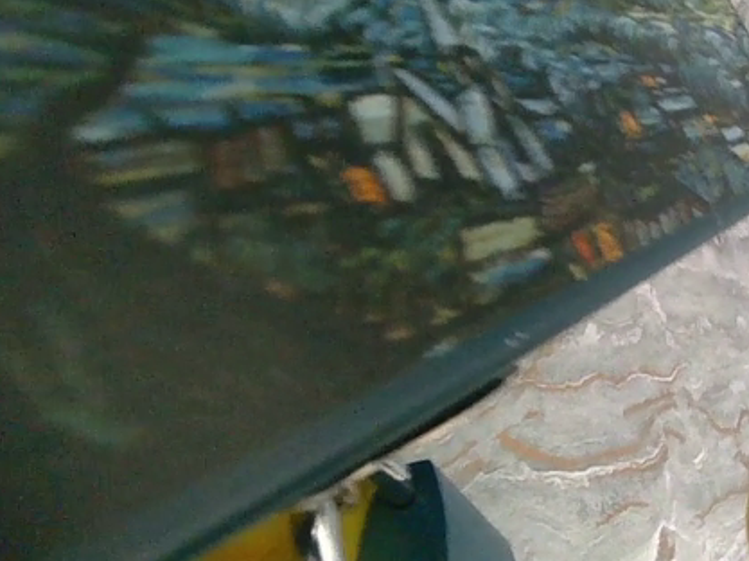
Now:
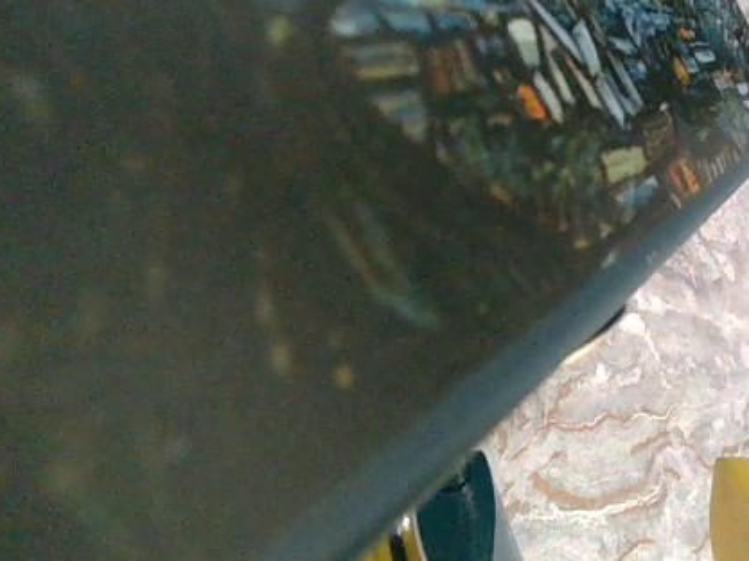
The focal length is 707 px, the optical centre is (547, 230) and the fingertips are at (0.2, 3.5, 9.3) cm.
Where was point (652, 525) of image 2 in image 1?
[647, 488]
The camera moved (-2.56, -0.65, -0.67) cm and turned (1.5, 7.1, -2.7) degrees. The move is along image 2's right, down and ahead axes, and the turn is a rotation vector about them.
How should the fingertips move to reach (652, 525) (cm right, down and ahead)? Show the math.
Match in image 1: (647, 488)
Lens distortion: small
Corrected for the turn = (647, 488) rotated by (-1.5, -7.1, 2.7) degrees = (547, 509)
Disparity in x = 547 - 652 = -105 px
Pixels from centre = 547 - 547 = 0 px
Depth = (focal length · move right - pixels from centre · move ahead) / disparity = (707 · (-2.56) - 0 · (-0.67)) / (-105) = (-1809.92 - 0) / (-105) = -1809.92 / (-105) = 17.2 cm
Right of the camera = (x - centre x) · depth / focal length = (652 - 547) · 17.2 / 707 = 2.6 cm
Down from the camera = (y - centre y) · depth / focal length = (525 - 230) · 17.2 / 707 = 7.2 cm
From the fingertips = (right, down, depth) - fingertips = (2.6, 7.2, 17.2) - (0.2, 3.5, 9.3) = (2.4, 3.7, 7.9) cm
Would closing now pinch that exact spot? no
